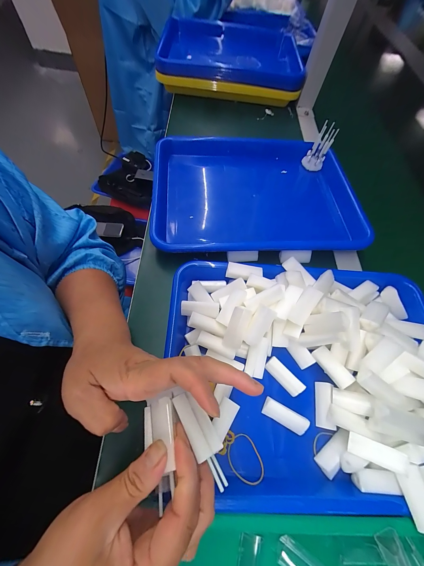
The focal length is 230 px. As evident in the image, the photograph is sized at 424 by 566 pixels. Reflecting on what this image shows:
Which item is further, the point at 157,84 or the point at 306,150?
the point at 157,84

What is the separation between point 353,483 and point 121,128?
1201 mm

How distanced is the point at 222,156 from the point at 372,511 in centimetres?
51.3

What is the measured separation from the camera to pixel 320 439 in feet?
0.80

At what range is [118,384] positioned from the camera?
0.16 meters

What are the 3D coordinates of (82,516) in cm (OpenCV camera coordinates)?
(-7.5, 13.4, 13.0)

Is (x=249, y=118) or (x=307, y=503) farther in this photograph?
(x=249, y=118)

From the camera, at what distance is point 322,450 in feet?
0.76

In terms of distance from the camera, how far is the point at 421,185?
3.587 feet

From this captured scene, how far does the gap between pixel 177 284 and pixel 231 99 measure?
1.654ft

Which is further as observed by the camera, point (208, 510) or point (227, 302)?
point (227, 302)

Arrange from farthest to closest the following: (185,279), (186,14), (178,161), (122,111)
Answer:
(122,111) > (186,14) > (178,161) > (185,279)

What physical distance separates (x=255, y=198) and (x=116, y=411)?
368 mm

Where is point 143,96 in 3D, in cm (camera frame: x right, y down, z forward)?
(-23.6, -63.9, 77.7)

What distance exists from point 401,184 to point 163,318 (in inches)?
55.65

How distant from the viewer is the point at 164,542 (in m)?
0.12

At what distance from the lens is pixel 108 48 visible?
0.69m

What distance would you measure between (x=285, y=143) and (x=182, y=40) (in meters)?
0.48

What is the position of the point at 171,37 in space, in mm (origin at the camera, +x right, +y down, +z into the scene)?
(-110, -660, 607)

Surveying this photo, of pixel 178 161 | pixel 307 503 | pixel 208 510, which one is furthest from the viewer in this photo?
pixel 178 161

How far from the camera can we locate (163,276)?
13.23 inches

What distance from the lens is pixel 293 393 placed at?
255 mm

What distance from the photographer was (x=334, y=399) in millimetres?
239
